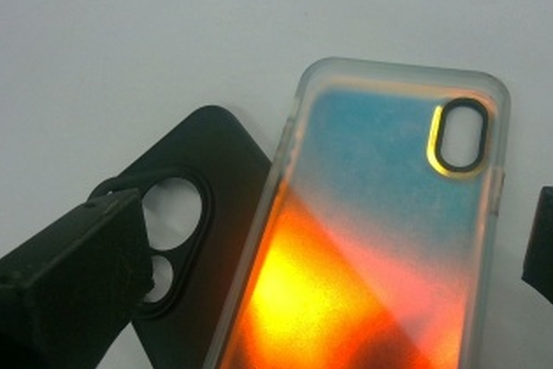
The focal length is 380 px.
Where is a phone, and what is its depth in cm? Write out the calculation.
Pixel: (348, 332)
Edge pixels: (252, 232), (486, 266)
Span in the image = √((486 − 252)² + (266 − 232)²) = 236 px
Physical span ≈ 8.0 cm
Distance from the camera = focal length × physical span / span in the image = 380 × 8.0 / 236 = 12.9 cm
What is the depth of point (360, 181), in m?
0.140
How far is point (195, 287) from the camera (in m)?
0.137
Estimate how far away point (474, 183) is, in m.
0.131
